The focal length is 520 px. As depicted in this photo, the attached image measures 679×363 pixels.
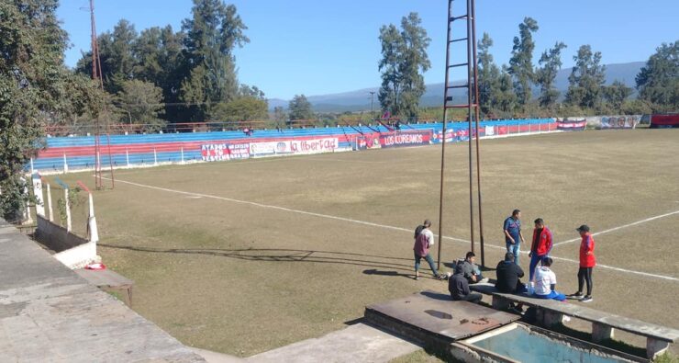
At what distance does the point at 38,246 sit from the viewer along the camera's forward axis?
36.7 feet

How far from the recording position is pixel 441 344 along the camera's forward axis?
27.2ft

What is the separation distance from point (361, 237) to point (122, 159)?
36.8m

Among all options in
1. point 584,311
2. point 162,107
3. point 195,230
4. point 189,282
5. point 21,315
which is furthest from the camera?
point 162,107

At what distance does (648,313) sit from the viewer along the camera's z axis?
9.84m

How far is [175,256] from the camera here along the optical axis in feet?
50.7

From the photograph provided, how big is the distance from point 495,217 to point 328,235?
22.0 ft

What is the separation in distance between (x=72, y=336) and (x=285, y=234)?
459 inches

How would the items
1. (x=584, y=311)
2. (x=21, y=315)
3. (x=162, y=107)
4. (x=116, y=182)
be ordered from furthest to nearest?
(x=162, y=107) → (x=116, y=182) → (x=584, y=311) → (x=21, y=315)

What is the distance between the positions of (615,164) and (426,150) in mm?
24637

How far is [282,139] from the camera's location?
192 ft

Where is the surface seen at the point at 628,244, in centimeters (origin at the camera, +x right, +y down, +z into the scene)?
(838, 184, 1504)

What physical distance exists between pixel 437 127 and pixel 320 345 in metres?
70.7

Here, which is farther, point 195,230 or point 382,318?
point 195,230

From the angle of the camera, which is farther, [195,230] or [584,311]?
[195,230]

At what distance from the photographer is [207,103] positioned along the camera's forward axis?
7712 centimetres

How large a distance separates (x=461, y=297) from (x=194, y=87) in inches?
2859

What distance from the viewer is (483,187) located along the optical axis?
27203 millimetres

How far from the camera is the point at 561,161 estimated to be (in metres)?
40.7

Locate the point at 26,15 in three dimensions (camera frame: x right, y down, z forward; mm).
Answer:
(-9752, -5169, 16125)

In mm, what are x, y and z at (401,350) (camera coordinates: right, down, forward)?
(1011, 2757, 8461)

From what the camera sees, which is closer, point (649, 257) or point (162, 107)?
point (649, 257)

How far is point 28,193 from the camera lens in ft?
64.3
